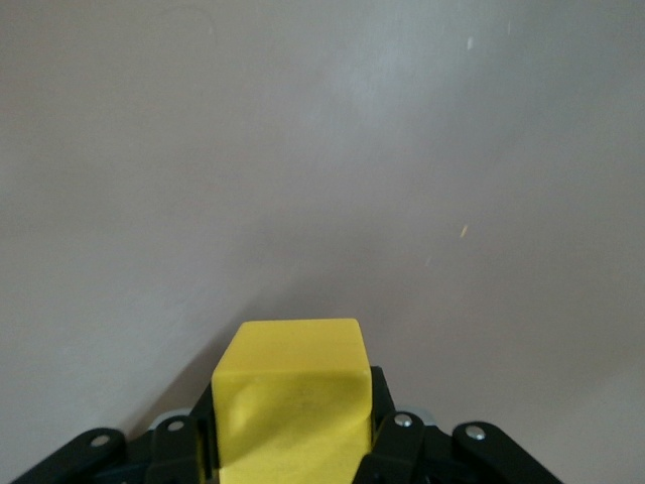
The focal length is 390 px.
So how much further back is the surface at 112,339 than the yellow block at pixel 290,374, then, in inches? 11.1
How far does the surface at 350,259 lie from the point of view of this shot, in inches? 14.9
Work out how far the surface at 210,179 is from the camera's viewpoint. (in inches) 14.5
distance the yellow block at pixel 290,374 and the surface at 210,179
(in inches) 11.3
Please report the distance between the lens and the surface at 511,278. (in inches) 14.9
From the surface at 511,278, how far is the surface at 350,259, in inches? 6.3
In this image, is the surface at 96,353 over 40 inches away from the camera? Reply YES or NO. NO
